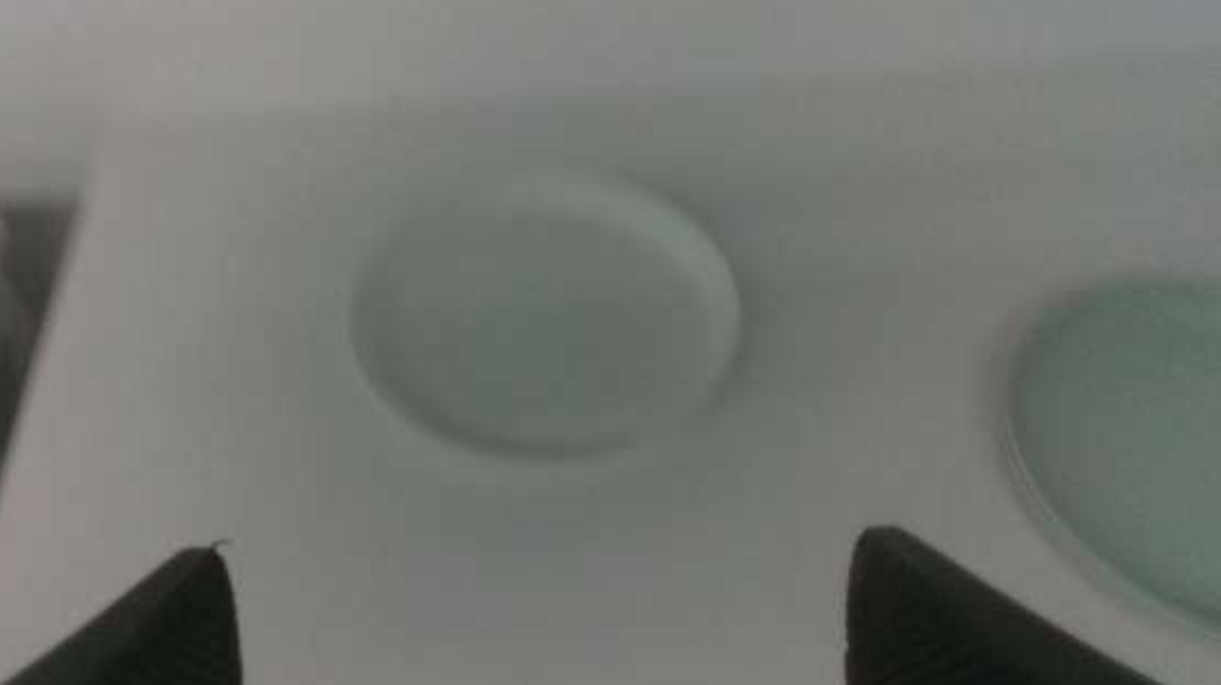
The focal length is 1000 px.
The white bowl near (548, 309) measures 7.2 inches across.
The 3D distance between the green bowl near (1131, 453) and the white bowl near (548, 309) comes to 10.2 inches.
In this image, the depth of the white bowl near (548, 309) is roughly 19.2 inches.
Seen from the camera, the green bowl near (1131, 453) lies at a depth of 16.7 inches.
